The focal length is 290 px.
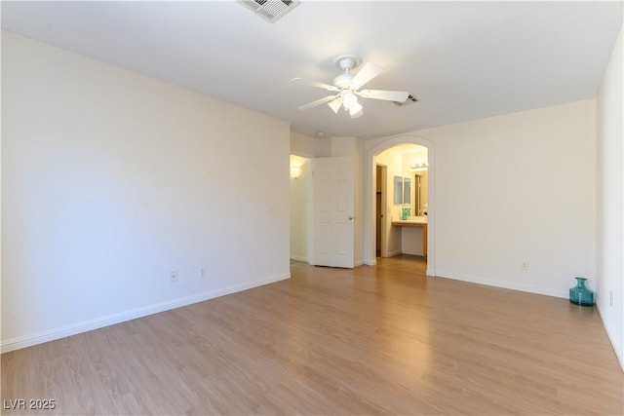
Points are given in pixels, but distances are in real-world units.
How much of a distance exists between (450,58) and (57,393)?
3914mm

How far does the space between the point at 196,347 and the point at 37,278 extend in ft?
4.84

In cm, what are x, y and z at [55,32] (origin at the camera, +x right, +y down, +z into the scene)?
(-207, -142, 230)

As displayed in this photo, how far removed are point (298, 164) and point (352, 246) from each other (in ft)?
6.84

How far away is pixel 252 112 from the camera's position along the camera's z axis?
160 inches

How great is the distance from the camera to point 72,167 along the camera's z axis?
260 cm

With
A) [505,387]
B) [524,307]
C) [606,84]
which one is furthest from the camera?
[524,307]

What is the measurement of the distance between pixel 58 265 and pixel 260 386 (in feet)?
6.90

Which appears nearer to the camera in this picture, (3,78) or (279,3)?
(279,3)

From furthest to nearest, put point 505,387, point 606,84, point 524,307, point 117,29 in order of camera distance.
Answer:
point 524,307 → point 606,84 → point 117,29 → point 505,387

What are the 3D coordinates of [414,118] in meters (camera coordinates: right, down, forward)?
(1.56, -1.36, 4.32)

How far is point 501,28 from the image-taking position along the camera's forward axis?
2139 millimetres

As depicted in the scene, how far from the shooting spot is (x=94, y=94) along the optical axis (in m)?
2.71

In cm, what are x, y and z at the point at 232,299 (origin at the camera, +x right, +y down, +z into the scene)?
(-100, 115, 358)

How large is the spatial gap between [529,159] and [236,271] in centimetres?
436

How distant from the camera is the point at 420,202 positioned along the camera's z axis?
24.7ft

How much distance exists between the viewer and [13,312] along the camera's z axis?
231 centimetres

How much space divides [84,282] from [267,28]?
2.76 meters

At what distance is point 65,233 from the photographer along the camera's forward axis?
255 cm

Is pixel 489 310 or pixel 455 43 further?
pixel 489 310

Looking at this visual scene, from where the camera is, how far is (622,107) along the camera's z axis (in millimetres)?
2113

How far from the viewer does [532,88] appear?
10.6 feet

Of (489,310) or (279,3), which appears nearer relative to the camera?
(279,3)
